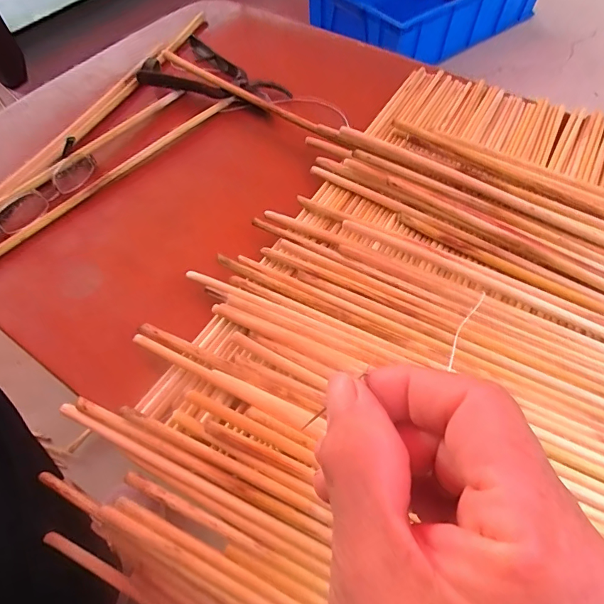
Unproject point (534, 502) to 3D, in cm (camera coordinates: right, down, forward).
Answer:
(5.2, 4.5, 9.3)

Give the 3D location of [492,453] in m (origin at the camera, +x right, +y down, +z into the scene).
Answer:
(0.048, 0.038, 0.104)

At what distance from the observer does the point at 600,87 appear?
3.940 feet

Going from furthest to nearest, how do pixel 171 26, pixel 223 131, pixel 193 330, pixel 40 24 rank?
pixel 40 24 > pixel 171 26 > pixel 223 131 > pixel 193 330

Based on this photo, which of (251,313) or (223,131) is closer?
(251,313)

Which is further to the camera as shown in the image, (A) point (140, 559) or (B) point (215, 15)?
(B) point (215, 15)

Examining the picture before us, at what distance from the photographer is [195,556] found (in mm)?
276

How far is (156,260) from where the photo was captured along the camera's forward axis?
0.395 metres

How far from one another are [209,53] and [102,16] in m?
1.115

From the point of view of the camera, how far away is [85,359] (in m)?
0.351

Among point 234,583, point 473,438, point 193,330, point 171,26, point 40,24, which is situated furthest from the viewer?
point 40,24

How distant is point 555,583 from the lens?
84mm

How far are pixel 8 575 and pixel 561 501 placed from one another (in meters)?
0.603

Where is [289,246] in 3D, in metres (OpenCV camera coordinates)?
(-0.012, -0.052, 0.387)

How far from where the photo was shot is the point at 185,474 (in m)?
0.283

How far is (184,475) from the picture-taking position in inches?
11.13

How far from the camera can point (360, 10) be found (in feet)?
4.038

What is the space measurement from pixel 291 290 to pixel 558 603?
0.294m

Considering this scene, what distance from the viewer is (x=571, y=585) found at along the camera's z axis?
84 mm

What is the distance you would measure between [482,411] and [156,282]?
0.334m

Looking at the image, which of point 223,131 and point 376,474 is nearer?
point 376,474

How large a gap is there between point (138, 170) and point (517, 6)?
1.441 meters

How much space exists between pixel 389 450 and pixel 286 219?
325 millimetres
